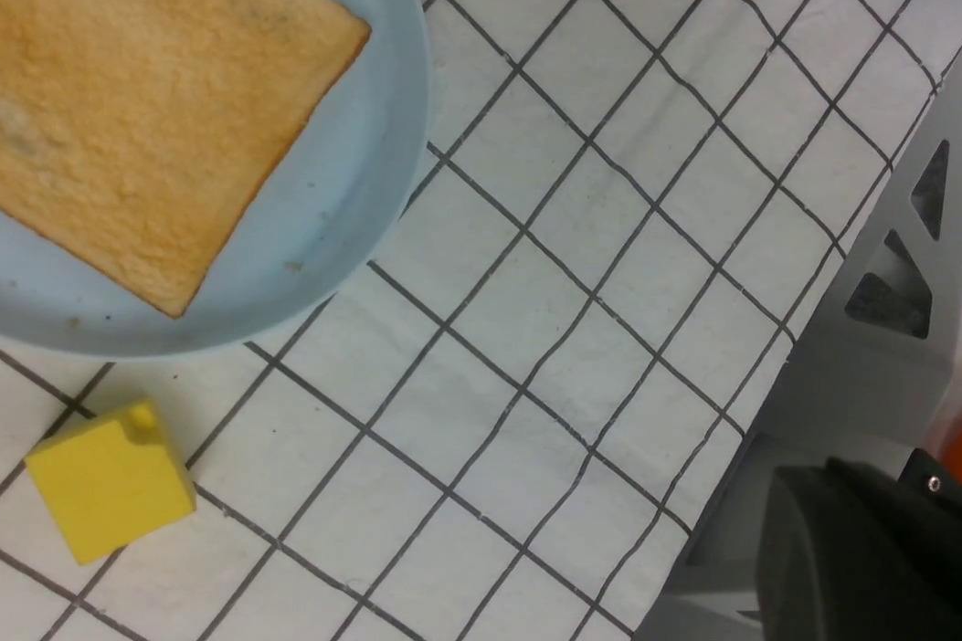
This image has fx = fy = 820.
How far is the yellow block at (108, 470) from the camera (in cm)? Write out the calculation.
Physical size ≈ 3.9 cm
Opposite edges: (84, 423), (142, 536)
Size in the image = √((142 - 84)² + (536 - 423)²) = 127 px
Distance from the camera = focal length × physical size / size in the image = 820 × 3.9 / 127 = 25.2 cm
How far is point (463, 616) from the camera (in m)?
0.32
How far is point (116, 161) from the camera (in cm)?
25.1
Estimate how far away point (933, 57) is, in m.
0.40
